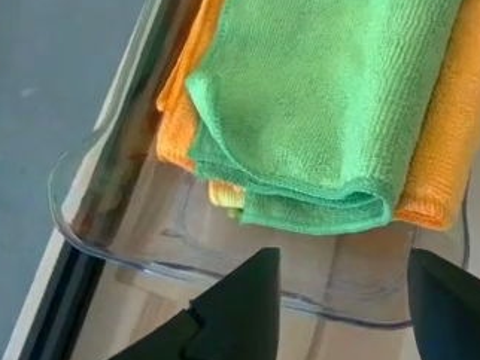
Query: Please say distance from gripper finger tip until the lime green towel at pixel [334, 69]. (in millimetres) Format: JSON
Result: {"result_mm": 150}
